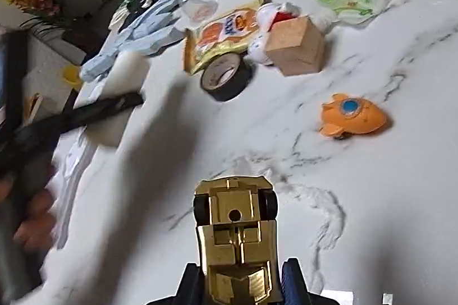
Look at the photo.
more distant: the orange toy or the gold toy car: The orange toy.
the wooden block at (298, 44) ↔ the gold toy car at (239, 266) distance: 19 cm.
